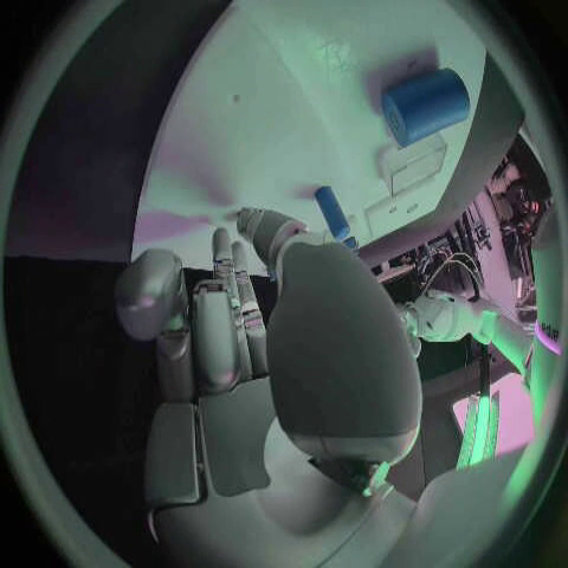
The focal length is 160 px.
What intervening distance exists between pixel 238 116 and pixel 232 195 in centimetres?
5.4

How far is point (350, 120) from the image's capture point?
83mm

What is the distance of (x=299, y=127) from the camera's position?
0.277 ft

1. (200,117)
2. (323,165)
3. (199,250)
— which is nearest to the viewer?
(200,117)

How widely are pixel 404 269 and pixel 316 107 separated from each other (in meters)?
1.712

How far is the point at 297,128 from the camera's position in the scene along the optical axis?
8.5 cm

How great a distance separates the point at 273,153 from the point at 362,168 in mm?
91

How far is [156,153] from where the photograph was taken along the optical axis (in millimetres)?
65

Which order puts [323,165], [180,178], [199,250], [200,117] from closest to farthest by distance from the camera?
[200,117]
[180,178]
[323,165]
[199,250]

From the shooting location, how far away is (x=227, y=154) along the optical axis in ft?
0.283

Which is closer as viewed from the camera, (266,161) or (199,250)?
(266,161)

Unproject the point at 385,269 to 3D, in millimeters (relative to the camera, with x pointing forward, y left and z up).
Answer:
(1362, -1021, 106)

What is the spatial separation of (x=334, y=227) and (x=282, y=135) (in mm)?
67

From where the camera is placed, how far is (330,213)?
0.121 metres

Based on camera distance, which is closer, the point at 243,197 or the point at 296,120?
the point at 296,120

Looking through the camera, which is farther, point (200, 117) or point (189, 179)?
point (189, 179)

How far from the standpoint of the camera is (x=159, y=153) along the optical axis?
0.063 m

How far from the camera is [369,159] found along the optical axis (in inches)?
4.60

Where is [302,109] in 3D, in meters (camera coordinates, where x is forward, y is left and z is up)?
(0.074, -0.013, 0.084)

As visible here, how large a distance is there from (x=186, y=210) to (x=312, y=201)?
12.1cm

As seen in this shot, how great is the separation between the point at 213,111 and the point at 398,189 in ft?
0.576

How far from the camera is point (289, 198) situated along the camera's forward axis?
0.143m

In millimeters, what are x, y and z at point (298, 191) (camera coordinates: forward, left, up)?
(138, -17, 68)
